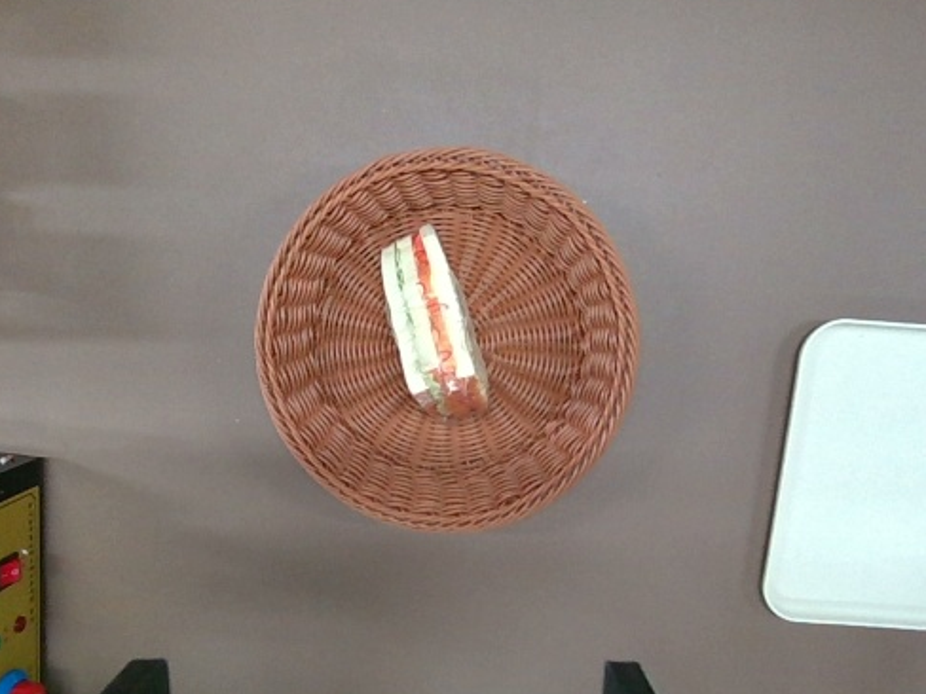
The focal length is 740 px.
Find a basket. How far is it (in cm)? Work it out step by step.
Position in the image: (331, 408)
Edges: (255, 339), (638, 339)
Apparent size = 638 - 255 = 383 px
Physical size ≈ 29.4 cm
Distance from the camera = focal length * physical size / apparent size = 740 * 29.4 / 383 = 56.8 cm
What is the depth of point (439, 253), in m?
0.551
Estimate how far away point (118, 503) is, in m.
0.657
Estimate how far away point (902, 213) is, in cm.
59.0
